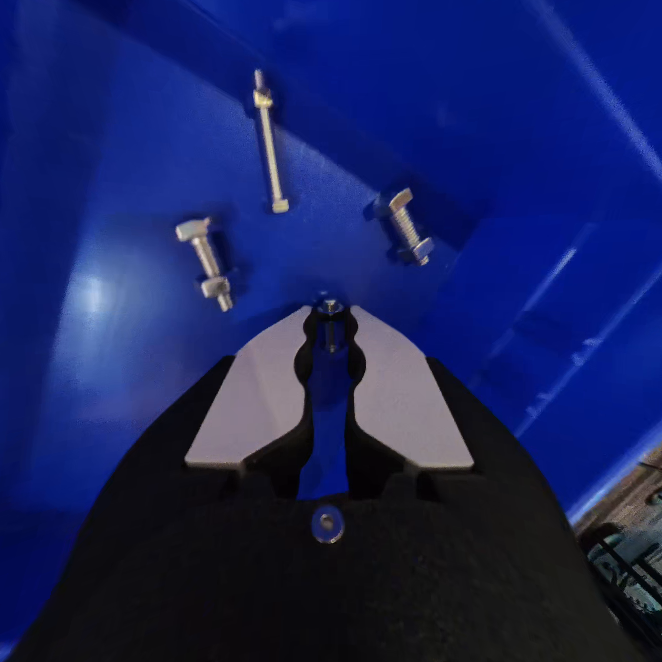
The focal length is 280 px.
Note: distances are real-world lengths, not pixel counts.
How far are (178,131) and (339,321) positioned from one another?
3.89 inches

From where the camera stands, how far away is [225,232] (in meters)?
0.120

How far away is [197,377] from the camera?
0.146 m

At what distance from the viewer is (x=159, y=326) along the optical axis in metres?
0.130

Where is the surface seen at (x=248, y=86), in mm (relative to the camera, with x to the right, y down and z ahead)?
(-30, -89, 101)

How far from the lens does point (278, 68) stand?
0.100 metres

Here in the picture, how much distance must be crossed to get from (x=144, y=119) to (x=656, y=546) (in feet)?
17.011

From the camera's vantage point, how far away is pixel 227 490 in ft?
0.196

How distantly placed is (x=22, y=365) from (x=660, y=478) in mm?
3681

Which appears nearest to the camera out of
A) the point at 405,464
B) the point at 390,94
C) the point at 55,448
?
the point at 405,464

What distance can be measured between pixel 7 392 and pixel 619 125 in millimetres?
234

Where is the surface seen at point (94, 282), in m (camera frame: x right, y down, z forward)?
(-0.099, -0.020, 0.116)

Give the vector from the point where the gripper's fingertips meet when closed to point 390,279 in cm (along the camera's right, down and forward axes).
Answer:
(3.2, -1.8, 0.5)

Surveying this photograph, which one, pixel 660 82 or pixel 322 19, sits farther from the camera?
pixel 322 19

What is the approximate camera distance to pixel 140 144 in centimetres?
10.1

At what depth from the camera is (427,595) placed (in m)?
0.041

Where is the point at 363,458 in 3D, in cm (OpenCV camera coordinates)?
(0.8, 3.3, 7.2)

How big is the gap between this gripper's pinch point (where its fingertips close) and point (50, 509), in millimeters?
195

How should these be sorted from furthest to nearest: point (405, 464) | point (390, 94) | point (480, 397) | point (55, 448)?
point (55, 448)
point (480, 397)
point (390, 94)
point (405, 464)

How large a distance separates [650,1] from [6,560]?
30.3 centimetres

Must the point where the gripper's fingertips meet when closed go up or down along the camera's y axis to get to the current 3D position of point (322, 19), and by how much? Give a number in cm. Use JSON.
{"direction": "up", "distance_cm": 7.5}

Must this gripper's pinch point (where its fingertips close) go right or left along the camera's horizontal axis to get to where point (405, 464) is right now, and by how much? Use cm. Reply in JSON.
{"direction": "right", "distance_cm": 1.7}

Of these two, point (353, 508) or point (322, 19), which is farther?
point (322, 19)

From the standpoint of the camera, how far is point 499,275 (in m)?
0.128

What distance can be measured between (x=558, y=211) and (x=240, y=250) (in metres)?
0.130

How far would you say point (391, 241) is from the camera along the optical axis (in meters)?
0.140

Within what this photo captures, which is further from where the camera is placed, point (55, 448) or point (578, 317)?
point (55, 448)
